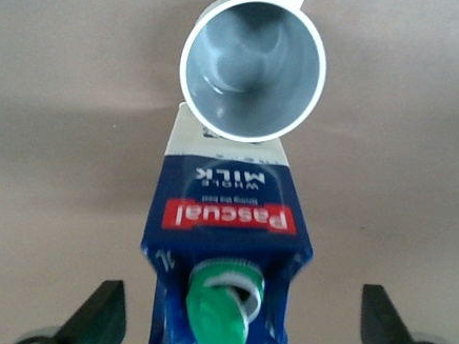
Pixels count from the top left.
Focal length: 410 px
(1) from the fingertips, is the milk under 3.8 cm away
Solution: Yes
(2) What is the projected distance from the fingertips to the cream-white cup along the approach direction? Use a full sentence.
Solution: The remaining forward travel before the fingers are even with the cream-white cup is 16.4 cm.
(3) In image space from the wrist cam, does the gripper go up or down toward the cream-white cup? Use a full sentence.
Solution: In the wrist camera frame, the gripper points at the cream-white cup by going up.
